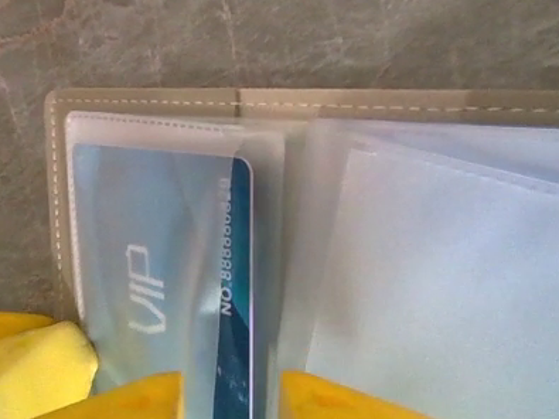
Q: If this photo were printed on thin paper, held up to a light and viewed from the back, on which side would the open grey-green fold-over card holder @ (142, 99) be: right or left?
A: Right.
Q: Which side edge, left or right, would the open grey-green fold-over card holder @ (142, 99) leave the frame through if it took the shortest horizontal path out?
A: Left.
